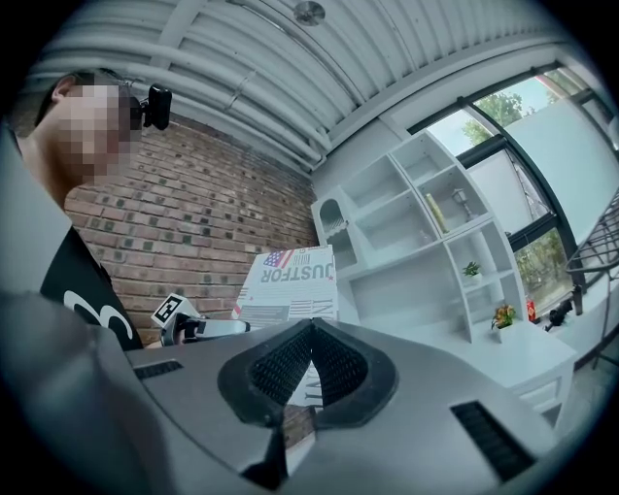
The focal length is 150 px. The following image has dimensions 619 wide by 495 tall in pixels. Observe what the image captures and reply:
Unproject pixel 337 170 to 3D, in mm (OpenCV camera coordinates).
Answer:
(309, -850, 1488)

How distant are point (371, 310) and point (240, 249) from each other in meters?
0.984

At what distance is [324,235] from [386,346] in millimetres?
998

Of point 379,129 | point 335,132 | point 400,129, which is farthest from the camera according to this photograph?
point 335,132

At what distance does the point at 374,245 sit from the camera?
1022mm

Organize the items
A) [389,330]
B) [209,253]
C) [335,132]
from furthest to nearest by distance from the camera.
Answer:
[335,132] → [389,330] → [209,253]

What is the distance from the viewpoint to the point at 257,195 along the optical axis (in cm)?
97.8

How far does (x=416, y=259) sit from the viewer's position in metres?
0.852

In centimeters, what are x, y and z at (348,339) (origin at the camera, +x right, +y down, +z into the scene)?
(2.2, 5.2, 7.4)

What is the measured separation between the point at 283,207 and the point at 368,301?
0.987m

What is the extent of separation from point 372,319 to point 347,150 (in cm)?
167.8

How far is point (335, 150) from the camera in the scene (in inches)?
60.94

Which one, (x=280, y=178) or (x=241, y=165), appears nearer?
(x=241, y=165)

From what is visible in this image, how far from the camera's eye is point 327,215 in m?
1.080

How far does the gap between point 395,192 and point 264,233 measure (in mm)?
972

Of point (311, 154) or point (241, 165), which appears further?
point (311, 154)

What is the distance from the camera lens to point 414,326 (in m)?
0.786

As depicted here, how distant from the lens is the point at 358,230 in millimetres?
897

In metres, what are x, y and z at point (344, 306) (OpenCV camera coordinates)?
(0.242, 0.409, 0.967)

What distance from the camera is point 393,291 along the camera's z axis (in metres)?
0.926

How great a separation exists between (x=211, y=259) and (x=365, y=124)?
191.7 cm

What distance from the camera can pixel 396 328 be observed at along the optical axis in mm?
860

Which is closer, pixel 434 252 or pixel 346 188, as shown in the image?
pixel 434 252
